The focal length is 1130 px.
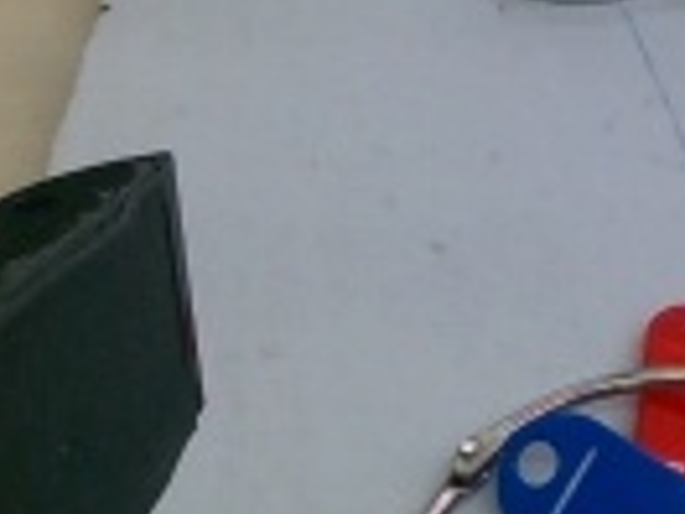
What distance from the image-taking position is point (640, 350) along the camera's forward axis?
0.211m

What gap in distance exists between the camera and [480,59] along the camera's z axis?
27.6 centimetres

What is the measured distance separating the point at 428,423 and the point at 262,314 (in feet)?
0.131

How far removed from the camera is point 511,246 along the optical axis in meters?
0.232

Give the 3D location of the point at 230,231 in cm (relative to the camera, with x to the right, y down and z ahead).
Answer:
(-2.1, -0.6, 23.8)

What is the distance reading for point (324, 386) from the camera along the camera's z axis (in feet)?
0.688

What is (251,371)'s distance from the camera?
213mm

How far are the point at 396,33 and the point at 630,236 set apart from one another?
0.086m

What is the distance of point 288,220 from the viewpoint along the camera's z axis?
9.41 inches

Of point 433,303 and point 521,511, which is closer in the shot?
point 521,511

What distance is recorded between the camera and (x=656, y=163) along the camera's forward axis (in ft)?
0.815

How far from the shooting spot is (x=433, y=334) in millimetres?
216

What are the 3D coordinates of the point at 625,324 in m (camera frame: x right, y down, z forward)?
(0.055, 0.014, 0.216)

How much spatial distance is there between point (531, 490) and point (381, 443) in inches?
1.14

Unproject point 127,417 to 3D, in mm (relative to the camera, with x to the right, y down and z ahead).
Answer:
(-14, 11, 87)

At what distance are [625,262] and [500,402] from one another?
0.044 meters

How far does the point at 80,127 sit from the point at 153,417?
0.181 metres

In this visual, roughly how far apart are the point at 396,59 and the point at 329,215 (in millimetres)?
56

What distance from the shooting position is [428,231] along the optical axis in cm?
23.6

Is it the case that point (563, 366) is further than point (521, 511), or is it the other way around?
point (563, 366)
